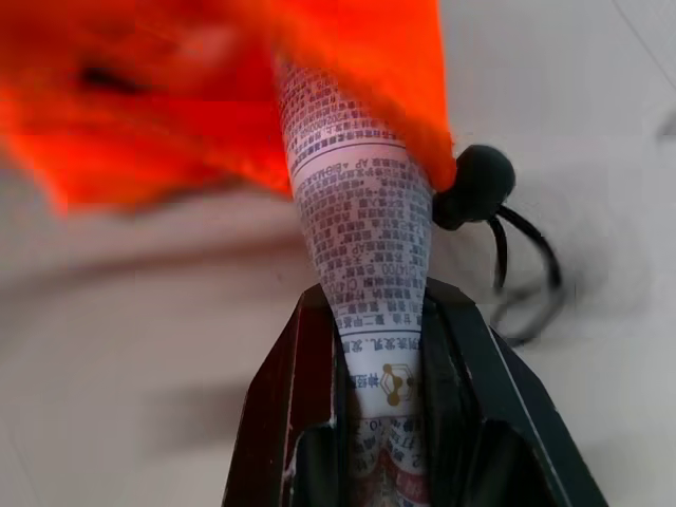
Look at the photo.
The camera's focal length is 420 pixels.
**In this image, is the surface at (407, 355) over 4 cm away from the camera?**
yep

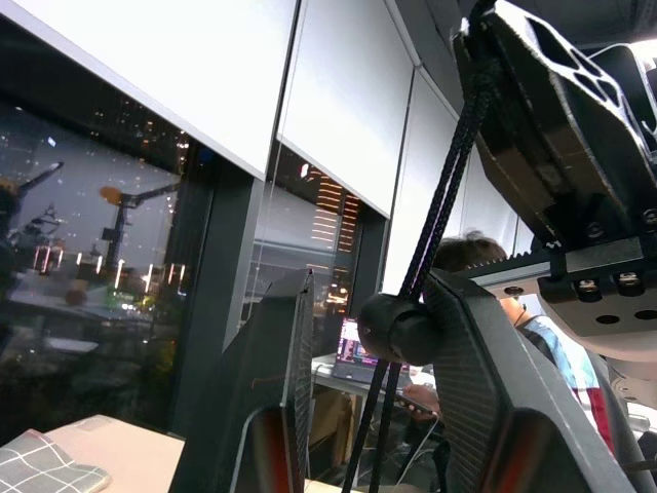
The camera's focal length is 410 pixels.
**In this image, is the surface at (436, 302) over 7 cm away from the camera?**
yep

